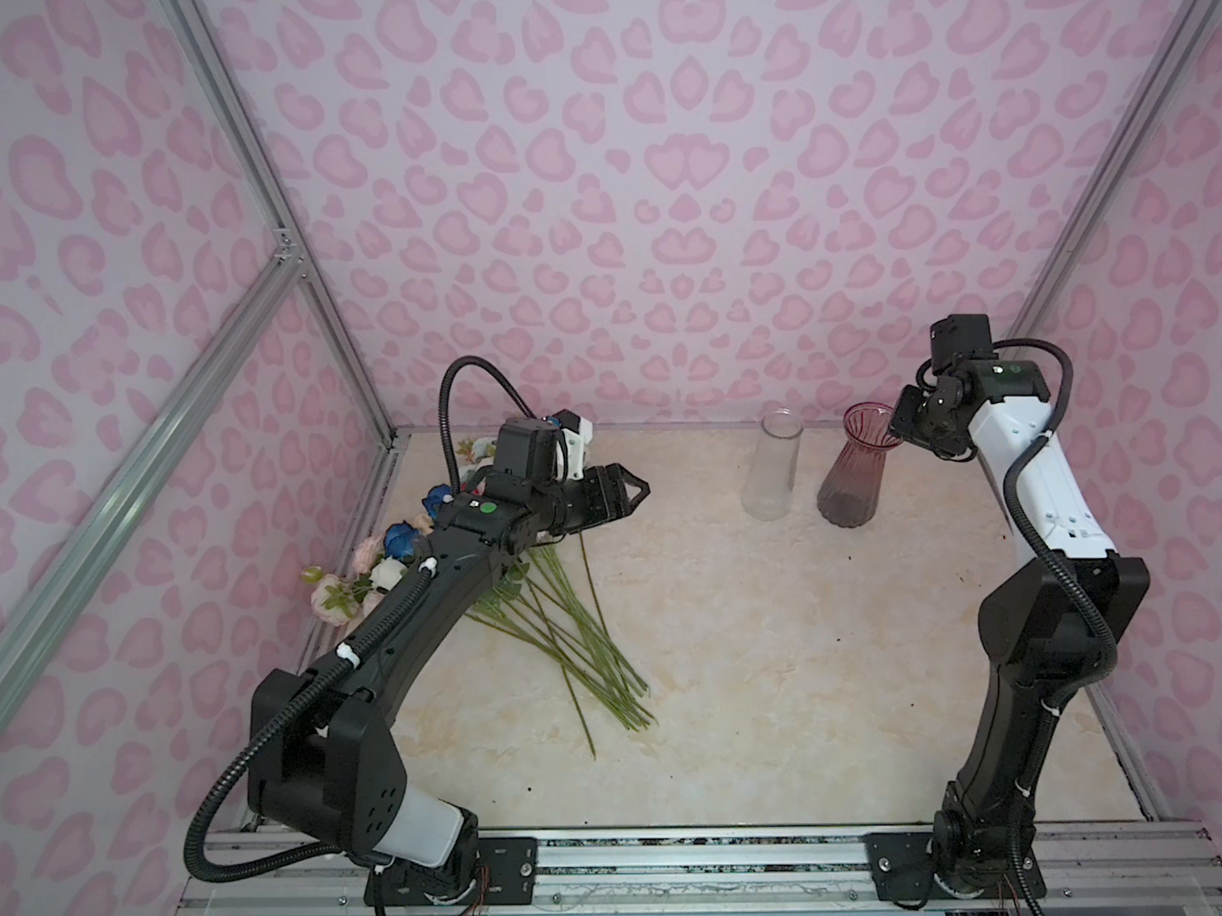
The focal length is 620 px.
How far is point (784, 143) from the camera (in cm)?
87.3
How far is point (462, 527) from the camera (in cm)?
57.7
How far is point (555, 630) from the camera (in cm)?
93.7
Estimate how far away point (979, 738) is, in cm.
64.7
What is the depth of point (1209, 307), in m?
0.763
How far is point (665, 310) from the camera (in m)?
1.074
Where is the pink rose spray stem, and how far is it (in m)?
(538, 603), 0.967 m
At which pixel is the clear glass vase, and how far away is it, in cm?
(767, 491), 109.1 cm
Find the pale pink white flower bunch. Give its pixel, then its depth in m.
(364, 593), 0.953 m
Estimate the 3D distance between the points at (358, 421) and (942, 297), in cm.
109.0
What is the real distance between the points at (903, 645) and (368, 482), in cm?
101.0
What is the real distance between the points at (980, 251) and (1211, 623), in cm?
61.4
